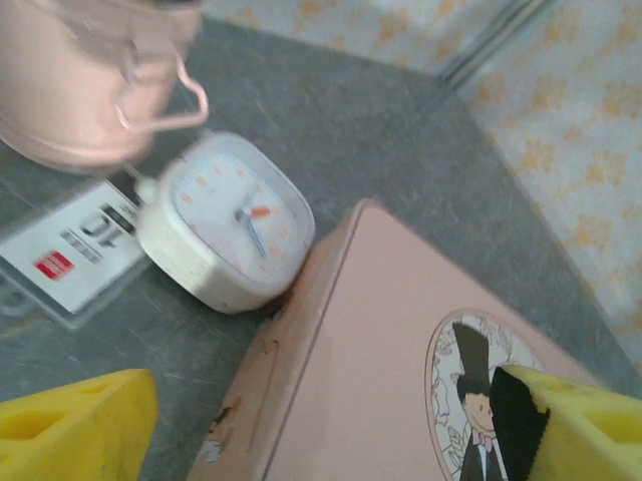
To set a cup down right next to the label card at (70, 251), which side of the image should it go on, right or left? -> left
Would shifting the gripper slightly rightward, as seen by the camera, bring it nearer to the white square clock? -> no
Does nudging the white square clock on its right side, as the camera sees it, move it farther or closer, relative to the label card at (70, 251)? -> closer
